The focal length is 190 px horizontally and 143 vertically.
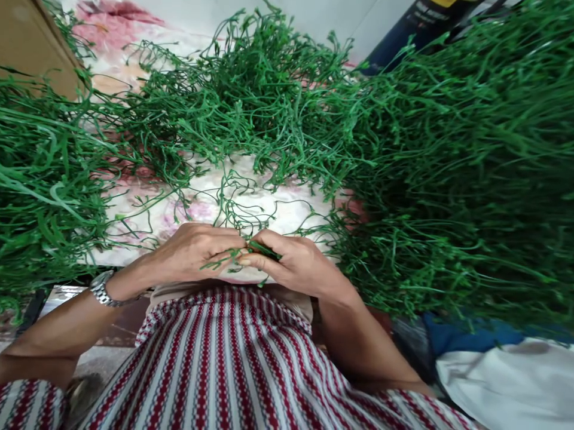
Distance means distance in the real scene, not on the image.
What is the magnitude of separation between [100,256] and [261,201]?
24.4cm

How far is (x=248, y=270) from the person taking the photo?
0.824 ft

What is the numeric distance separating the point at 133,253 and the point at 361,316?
27.7 cm

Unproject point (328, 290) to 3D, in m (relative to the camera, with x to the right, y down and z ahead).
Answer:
(0.037, 0.097, 0.209)

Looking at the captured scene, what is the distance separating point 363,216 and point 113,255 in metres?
0.369

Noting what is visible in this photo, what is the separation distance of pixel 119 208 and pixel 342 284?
0.293 m

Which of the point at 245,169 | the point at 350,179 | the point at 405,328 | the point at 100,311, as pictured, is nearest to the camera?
the point at 100,311

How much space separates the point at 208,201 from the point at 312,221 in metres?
0.164

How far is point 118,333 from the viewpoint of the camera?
35.3 cm

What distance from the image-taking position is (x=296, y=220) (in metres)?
0.308

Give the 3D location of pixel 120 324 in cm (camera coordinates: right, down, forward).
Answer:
(-39.3, 36.3, 36.8)

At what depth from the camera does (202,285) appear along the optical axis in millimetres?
375

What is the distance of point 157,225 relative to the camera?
219 millimetres

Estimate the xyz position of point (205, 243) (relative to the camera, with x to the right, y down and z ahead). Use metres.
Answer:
(-0.072, 0.034, 0.159)

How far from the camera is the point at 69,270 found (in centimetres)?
13.0

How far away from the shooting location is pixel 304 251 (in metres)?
0.199

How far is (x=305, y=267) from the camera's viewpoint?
19.7 centimetres

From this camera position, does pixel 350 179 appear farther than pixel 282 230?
Yes

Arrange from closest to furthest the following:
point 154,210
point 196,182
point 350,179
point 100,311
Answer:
point 100,311 < point 154,210 < point 196,182 < point 350,179

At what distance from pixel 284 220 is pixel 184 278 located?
0.179 metres

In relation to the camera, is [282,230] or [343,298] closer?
[343,298]

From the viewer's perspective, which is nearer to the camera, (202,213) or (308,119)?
(202,213)

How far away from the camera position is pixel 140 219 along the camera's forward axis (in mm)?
211
